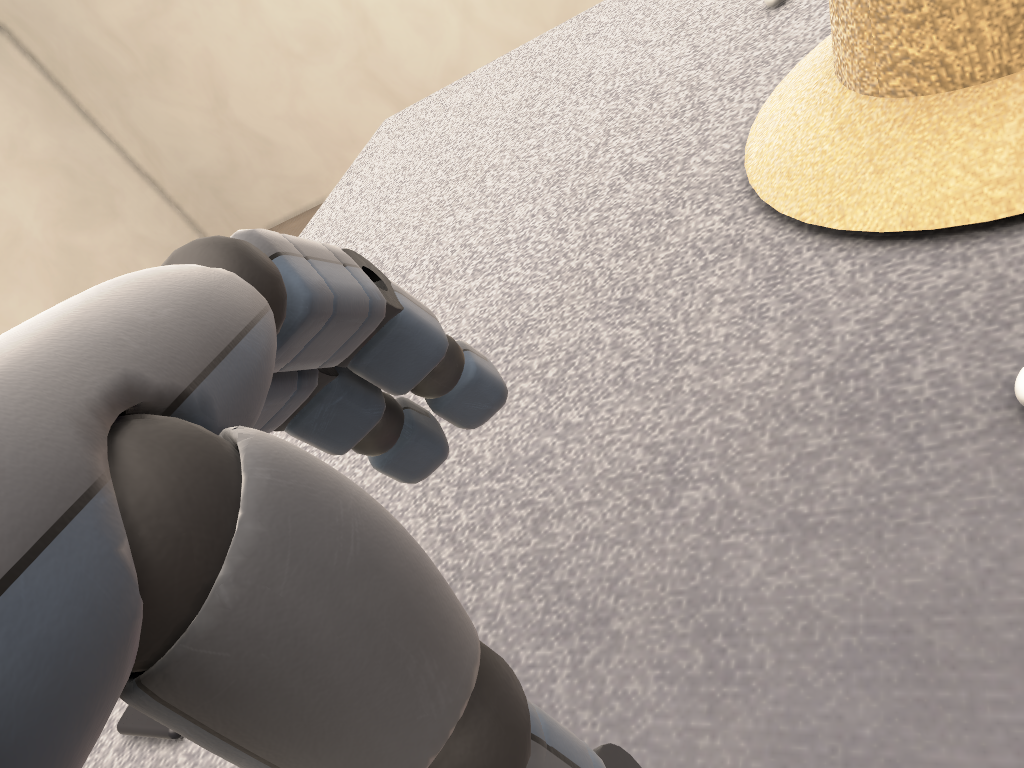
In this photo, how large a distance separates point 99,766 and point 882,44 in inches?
24.13

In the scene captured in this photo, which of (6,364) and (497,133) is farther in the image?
(497,133)

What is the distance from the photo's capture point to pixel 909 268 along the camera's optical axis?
40.0 cm

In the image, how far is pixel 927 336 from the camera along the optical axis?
36.4cm

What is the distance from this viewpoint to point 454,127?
102.2cm

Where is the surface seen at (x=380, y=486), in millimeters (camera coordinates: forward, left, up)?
(534, 87, -68)

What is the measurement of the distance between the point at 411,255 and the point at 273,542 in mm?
743

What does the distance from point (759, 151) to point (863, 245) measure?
0.130 m

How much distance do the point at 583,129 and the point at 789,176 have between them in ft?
1.067

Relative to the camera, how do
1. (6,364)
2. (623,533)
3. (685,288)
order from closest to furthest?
(6,364) → (623,533) → (685,288)

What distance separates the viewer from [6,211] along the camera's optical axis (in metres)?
3.906

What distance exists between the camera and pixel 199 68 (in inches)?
153.99

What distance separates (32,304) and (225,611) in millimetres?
4506

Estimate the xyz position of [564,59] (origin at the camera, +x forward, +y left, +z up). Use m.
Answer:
(0.961, -0.063, 0.387)

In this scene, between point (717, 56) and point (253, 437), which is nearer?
point (253, 437)

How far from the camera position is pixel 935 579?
286 mm

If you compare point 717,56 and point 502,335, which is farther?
point 717,56

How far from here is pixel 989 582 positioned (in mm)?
275

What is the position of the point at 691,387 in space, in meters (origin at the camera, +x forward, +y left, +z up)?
(0.429, -0.096, -0.002)

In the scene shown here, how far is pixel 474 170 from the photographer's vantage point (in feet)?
2.840

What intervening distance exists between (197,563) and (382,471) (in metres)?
0.113

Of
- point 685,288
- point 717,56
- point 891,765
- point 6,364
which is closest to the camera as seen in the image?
point 6,364

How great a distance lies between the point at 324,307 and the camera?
12.5cm
